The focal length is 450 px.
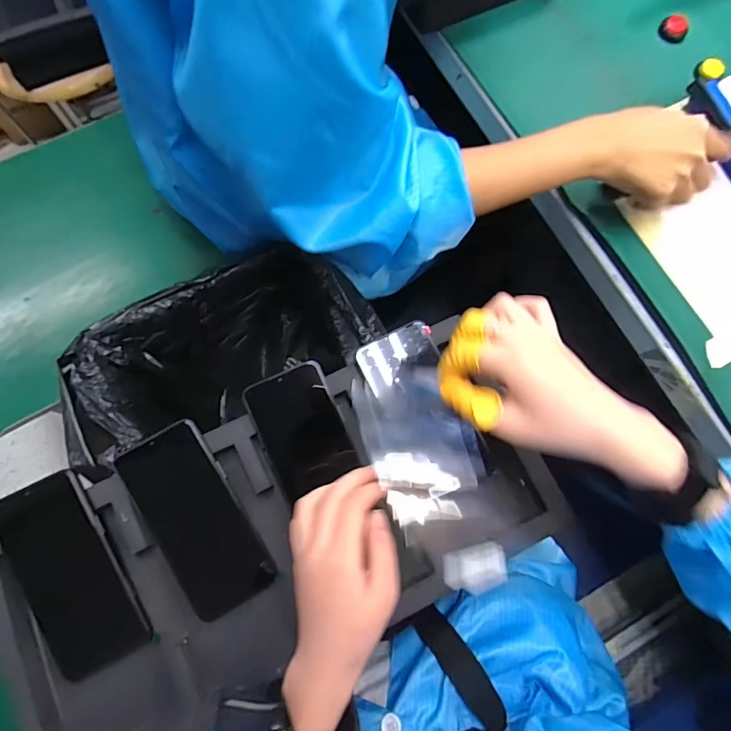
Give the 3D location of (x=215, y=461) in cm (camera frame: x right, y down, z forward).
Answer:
(-13.5, 8.7, 40.9)

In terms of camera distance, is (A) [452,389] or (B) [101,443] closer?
(A) [452,389]

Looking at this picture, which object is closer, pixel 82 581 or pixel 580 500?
pixel 82 581

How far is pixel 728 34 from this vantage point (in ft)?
1.87

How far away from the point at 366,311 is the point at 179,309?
0.761 feet

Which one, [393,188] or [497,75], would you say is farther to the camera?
[497,75]

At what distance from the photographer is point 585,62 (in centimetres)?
55.7

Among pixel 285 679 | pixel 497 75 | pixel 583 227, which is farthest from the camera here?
pixel 497 75

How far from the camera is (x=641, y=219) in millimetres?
479

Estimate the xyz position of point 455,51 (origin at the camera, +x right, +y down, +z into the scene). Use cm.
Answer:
(10.6, -37.0, 54.2)

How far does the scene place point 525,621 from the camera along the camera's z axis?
445mm

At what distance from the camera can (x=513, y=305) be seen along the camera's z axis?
0.32m

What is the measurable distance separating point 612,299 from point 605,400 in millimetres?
234

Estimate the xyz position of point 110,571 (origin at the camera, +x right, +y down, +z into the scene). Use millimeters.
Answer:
(-221, 179, 392)

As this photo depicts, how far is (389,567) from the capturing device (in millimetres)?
317

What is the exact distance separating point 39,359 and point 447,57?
0.67 metres

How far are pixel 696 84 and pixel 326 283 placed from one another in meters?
0.47

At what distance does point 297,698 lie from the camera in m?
0.30

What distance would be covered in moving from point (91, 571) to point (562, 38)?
0.77 metres

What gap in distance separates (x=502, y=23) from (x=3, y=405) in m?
0.80

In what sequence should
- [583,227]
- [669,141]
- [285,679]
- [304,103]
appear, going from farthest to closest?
1. [583,227]
2. [669,141]
3. [285,679]
4. [304,103]

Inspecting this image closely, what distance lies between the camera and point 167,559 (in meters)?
0.40

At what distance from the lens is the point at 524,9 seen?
55.9 centimetres
